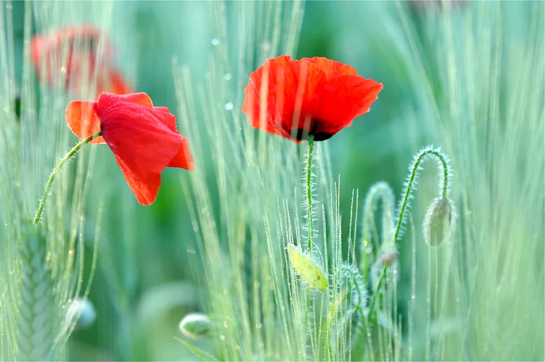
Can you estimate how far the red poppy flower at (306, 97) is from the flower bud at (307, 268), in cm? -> approx. 7.7 centimeters
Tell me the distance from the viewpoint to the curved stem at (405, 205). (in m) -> approx. 0.441 meters
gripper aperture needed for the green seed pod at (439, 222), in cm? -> approx. 1.4 centimeters
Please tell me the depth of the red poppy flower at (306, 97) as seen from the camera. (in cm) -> approx. 43.2 centimeters
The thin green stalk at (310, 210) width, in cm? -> approx. 0.2 centimeters
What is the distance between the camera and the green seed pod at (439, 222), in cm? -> approx. 45.7 centimeters
